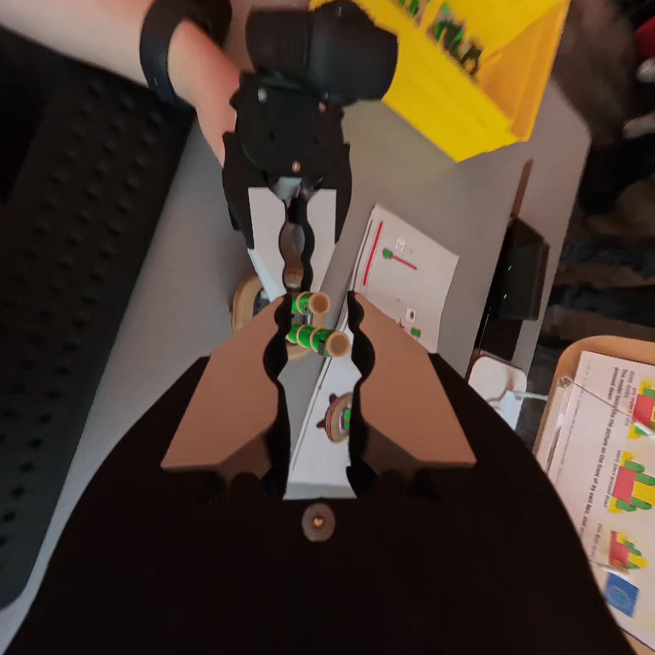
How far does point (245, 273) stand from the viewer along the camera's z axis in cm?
32.3

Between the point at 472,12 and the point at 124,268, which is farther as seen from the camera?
the point at 472,12

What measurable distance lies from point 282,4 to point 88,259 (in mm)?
350

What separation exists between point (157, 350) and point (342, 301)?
22.2cm

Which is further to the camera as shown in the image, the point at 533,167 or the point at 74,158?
the point at 533,167

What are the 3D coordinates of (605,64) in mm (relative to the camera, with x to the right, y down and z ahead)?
(1838, -1748, 1888)

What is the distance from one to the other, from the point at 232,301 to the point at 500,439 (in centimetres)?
29.6

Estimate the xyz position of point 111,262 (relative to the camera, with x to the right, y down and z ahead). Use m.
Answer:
(-0.192, -0.059, 0.251)

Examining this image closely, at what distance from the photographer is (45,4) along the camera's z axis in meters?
0.189

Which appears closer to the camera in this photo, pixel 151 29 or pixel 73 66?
pixel 151 29

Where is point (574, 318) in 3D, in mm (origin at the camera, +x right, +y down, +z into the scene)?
(1717, -70, 2013)

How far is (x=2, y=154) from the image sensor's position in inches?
11.22

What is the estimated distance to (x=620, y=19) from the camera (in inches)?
75.75

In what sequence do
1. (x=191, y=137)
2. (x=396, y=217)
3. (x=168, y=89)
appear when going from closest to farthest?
1. (x=168, y=89)
2. (x=191, y=137)
3. (x=396, y=217)

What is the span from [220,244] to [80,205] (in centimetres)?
11.7

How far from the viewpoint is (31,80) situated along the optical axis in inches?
11.58

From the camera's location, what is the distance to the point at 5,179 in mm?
281

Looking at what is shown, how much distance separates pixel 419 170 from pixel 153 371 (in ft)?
1.430

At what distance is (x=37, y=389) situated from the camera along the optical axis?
23.7cm

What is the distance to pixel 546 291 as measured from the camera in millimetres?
579

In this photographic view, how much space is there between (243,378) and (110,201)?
0.861 ft

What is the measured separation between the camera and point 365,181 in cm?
38.0

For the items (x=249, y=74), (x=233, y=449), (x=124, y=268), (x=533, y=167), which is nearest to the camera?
(x=233, y=449)
